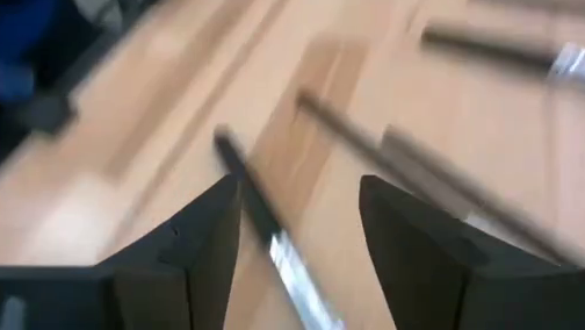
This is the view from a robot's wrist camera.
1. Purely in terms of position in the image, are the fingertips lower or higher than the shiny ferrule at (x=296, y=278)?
higher
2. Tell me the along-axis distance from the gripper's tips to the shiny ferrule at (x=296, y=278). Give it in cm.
2 centimeters
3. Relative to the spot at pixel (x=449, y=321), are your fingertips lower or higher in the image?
higher
